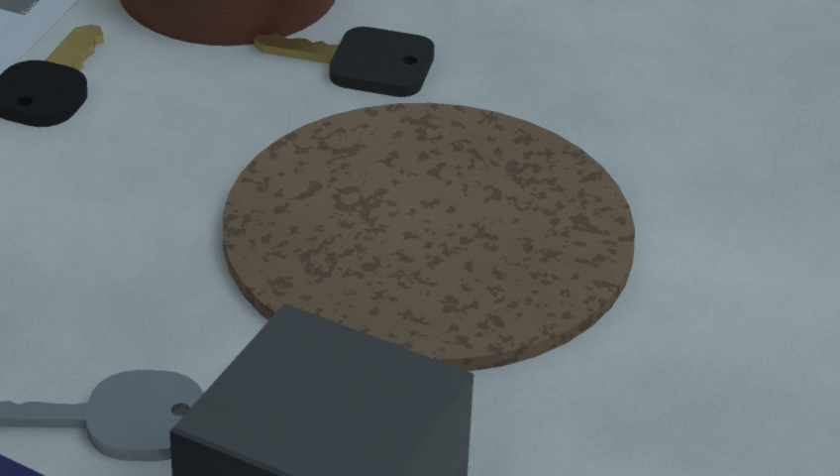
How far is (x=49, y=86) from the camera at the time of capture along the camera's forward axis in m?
0.56

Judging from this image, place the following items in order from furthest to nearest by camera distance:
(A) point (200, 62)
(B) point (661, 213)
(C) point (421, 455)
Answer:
(A) point (200, 62) → (B) point (661, 213) → (C) point (421, 455)

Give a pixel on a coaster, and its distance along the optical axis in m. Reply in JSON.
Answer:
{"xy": [432, 231], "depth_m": 0.522}

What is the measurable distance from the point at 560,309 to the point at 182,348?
0.280 feet

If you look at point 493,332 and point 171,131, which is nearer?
point 493,332

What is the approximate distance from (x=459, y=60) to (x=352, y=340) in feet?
0.55

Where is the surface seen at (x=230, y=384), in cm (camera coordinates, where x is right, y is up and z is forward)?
(-3.6, -2.8, 42.2)

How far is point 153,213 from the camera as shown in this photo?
530 mm

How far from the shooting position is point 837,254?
52.6 centimetres

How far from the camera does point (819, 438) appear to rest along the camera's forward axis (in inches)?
18.76

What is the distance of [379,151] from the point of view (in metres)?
0.55

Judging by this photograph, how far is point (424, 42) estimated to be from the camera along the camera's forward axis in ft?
1.92

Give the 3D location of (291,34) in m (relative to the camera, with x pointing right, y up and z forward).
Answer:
(-0.034, 0.054, 0.592)

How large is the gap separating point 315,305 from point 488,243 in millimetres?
46

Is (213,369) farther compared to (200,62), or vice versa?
(200,62)

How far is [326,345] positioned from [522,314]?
8.0cm

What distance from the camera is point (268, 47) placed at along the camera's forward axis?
1.912ft

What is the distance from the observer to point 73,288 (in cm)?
50.8
